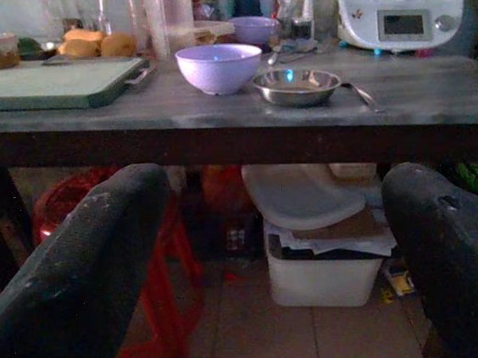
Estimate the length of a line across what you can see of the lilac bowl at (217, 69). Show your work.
Actual span ≈ 12.1 cm
Edges: (179, 69), (258, 69)
Apparent span = 258 − 179 = 79 px
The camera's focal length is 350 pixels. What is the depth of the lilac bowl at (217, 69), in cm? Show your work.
Distance from the camera = focal length × actual span / apparent span = 350 × 12.1 / 79 = 53.6 cm
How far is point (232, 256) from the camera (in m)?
1.185
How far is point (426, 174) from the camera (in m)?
0.087
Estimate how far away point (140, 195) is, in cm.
8.0
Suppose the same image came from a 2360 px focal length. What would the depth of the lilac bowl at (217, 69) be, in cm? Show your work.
Distance from the camera = focal length × actual span / apparent span = 2360 × 12.1 / 79 = 361.5 cm
